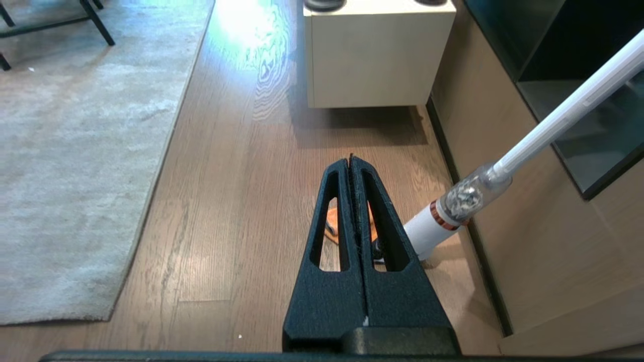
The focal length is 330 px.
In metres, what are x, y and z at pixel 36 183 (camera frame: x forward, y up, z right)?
(0.977, -0.015, -0.872)

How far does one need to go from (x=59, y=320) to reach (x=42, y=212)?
345 millimetres

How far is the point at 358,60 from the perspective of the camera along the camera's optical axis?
2.951ft

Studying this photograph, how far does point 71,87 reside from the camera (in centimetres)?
124.8

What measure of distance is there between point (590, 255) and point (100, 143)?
132.5 cm

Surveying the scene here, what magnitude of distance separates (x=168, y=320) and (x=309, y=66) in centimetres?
74.7

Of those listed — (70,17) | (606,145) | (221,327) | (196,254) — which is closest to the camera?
(606,145)

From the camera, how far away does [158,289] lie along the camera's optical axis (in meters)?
0.796

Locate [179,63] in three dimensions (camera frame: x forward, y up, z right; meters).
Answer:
(1.345, 0.484, -0.597)

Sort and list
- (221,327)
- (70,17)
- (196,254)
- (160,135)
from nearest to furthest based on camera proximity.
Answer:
1. (221,327)
2. (196,254)
3. (160,135)
4. (70,17)

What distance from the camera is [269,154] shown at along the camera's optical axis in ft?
3.478

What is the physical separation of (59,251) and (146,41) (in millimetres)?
1002

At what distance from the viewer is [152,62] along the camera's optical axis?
134.7cm

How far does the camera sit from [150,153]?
1.053 metres

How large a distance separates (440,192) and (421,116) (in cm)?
33.5

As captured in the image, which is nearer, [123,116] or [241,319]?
[241,319]

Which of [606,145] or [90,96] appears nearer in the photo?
[606,145]

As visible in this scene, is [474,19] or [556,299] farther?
[474,19]

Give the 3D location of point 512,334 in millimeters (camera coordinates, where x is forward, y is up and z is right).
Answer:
(701, -341, 415)

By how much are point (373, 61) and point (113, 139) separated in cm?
88.9

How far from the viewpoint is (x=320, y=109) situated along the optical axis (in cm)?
119.1

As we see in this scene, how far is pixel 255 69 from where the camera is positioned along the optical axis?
132.7cm

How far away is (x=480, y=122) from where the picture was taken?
816mm
